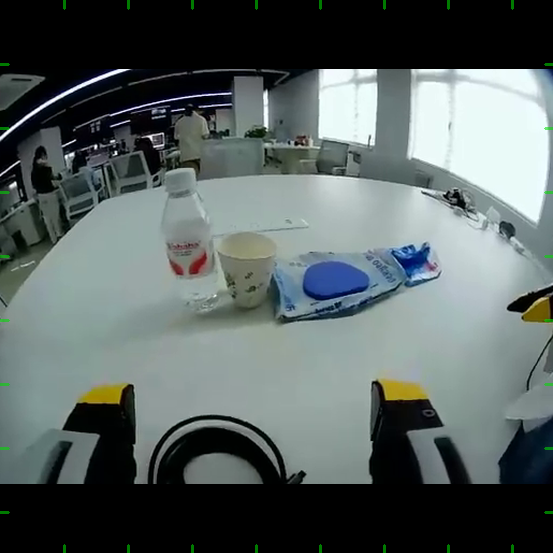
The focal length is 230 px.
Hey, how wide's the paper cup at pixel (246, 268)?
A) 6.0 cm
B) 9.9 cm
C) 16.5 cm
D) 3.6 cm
A

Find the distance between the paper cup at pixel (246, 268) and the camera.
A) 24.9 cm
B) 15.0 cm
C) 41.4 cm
A

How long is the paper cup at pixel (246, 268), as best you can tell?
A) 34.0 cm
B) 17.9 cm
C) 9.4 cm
C

